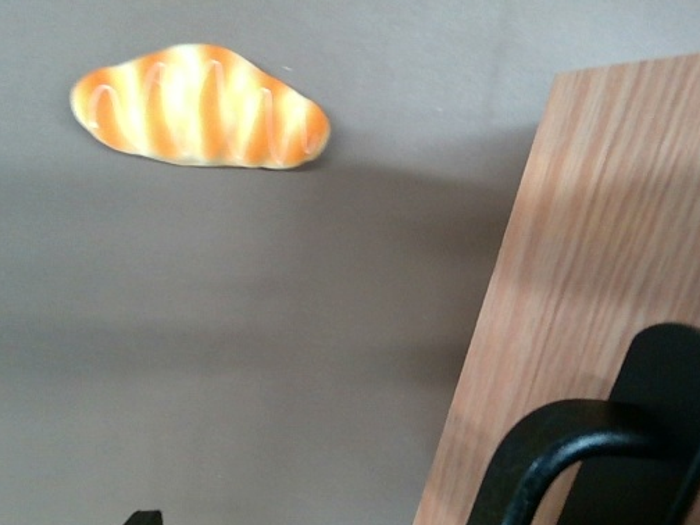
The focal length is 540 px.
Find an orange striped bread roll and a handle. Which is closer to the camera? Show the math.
Orange striped bread roll: at (199, 106), depth ≈ 28.0 cm
Handle: at (535, 493), depth ≈ 11.6 cm
Comparison: 11.6 < 28.0
Answer: handle
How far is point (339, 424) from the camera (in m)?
0.41
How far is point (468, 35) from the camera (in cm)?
32.7
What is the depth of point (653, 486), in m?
0.12
